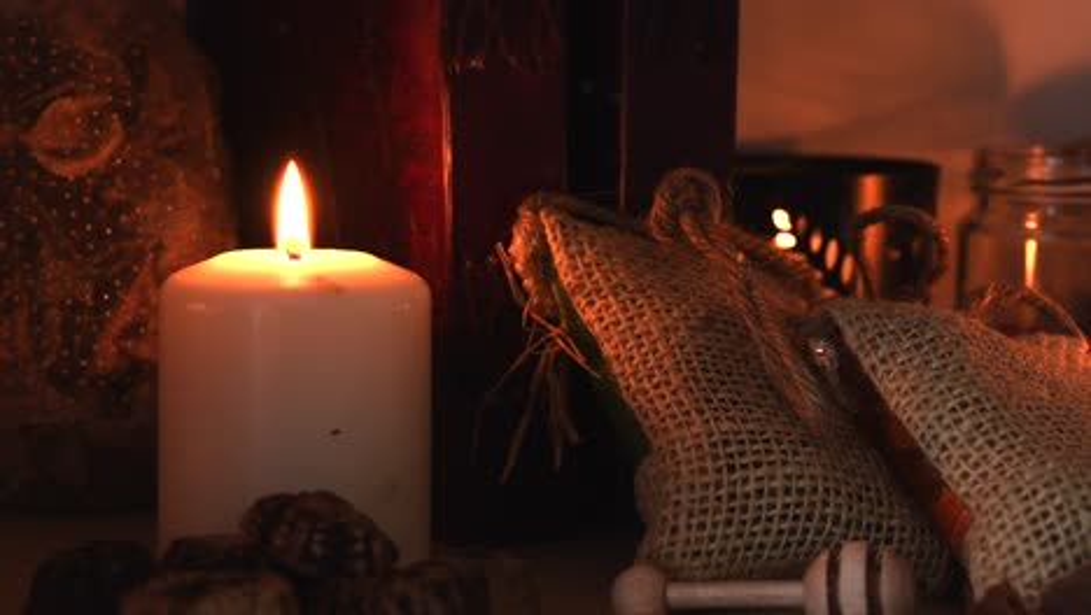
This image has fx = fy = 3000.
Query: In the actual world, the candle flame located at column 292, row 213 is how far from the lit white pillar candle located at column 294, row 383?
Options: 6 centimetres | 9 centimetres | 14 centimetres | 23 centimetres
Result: 6 centimetres
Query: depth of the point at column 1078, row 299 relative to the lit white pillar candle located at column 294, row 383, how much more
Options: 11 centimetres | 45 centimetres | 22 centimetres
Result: 22 centimetres
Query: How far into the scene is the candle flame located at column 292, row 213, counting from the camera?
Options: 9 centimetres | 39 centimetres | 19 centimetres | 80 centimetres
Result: 80 centimetres
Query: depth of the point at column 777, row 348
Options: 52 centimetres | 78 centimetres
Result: 78 centimetres
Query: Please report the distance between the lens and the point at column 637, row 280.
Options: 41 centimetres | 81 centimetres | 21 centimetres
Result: 81 centimetres
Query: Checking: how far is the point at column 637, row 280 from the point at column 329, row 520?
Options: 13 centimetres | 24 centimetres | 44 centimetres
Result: 13 centimetres
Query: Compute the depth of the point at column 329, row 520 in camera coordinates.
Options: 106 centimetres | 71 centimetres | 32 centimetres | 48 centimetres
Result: 71 centimetres
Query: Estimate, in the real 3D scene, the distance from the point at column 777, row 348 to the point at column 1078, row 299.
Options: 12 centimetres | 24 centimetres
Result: 24 centimetres
